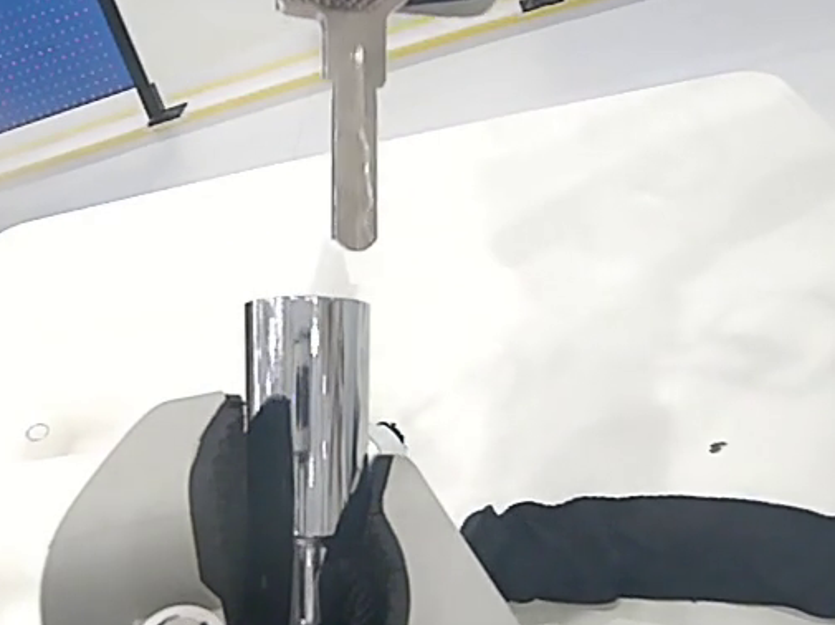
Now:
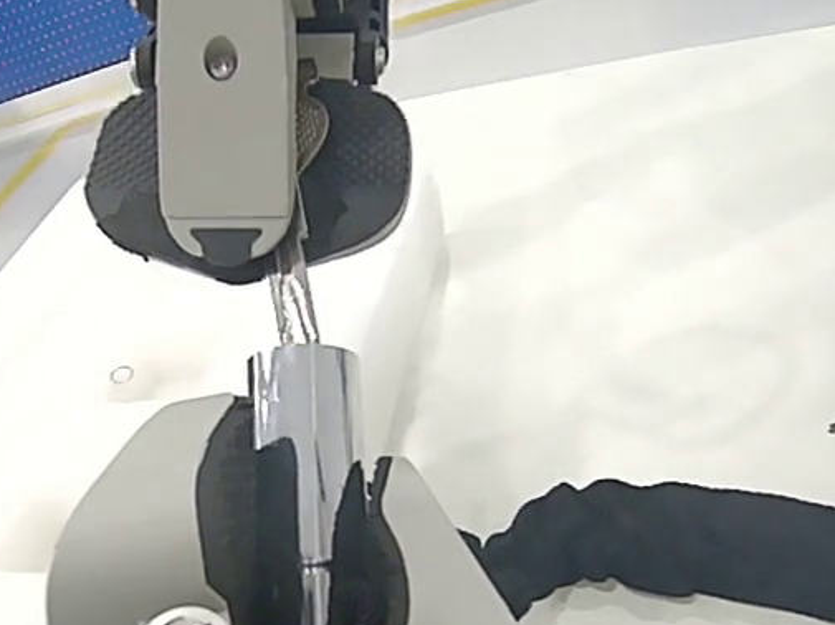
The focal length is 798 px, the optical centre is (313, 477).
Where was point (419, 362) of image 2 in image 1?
hidden
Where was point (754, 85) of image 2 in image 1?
[634, 133]
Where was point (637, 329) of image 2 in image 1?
[540, 363]
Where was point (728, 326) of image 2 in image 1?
[623, 356]
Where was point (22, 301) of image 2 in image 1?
out of view
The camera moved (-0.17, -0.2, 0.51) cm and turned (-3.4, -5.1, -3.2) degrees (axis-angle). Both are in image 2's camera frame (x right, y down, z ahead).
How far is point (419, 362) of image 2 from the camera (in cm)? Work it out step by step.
In image 1: hidden, so can't triangulate
Depth ≈ 35.3 cm
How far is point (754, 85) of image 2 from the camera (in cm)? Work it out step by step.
In image 1: (634, 133)
Lens distortion: too large to triangulate
Depth ≈ 45.2 cm
